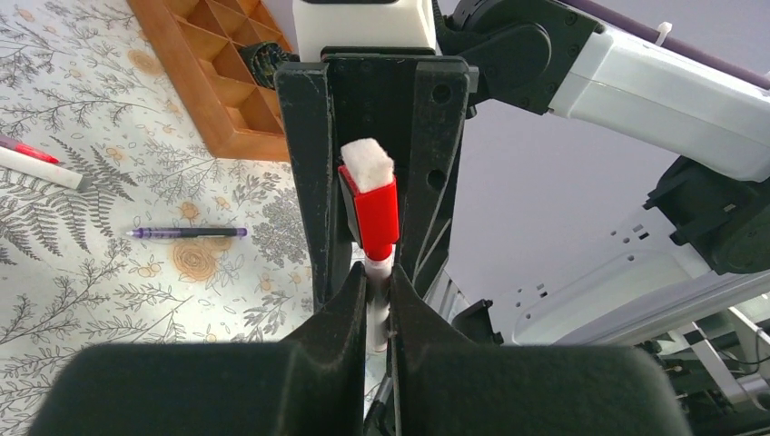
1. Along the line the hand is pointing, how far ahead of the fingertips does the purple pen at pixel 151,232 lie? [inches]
Looks like 4.9in.
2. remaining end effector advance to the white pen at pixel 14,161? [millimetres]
Roughly 132mm ahead of the tips.
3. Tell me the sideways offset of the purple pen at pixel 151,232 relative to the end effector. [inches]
Looks like 7.9in to the left.
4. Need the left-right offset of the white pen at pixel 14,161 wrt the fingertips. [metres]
0.267m to the left or so.
